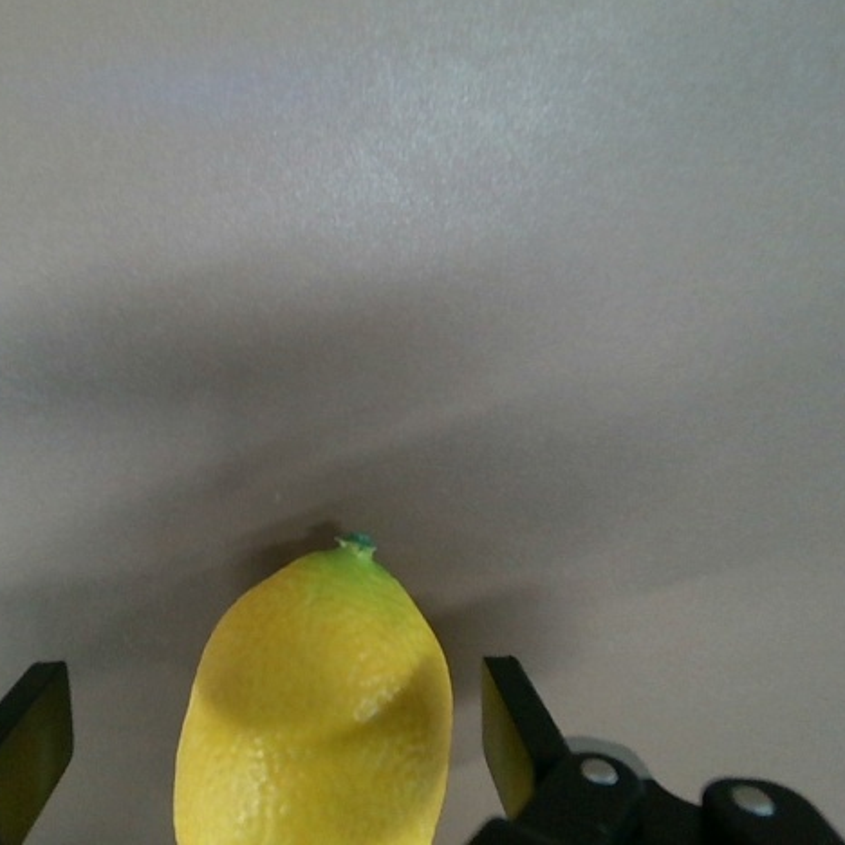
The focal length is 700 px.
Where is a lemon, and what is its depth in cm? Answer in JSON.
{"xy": [316, 723], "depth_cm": 13.8}
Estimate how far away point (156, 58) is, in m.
0.158
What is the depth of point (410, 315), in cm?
17.1
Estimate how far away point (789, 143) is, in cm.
16.0
